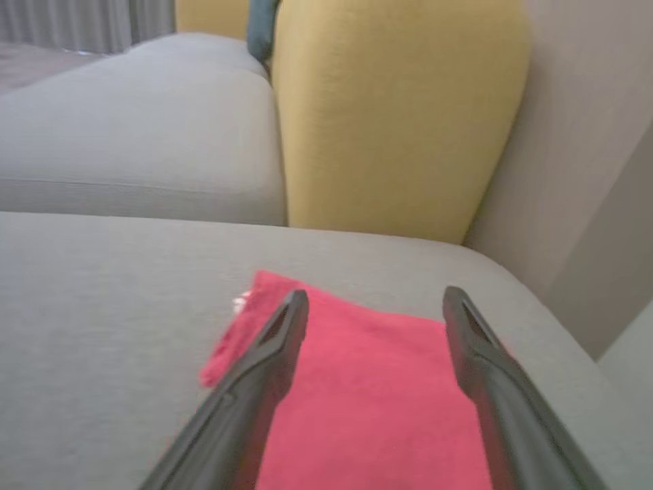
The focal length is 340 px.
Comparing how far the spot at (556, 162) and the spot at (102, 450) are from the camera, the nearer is the spot at (102, 450).
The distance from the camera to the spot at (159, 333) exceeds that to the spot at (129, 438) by 6.0 cm.
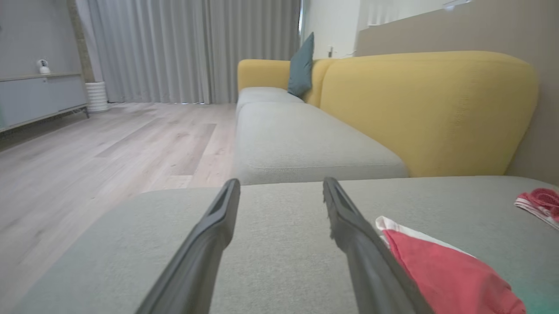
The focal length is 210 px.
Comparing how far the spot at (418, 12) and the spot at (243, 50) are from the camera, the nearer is the spot at (418, 12).
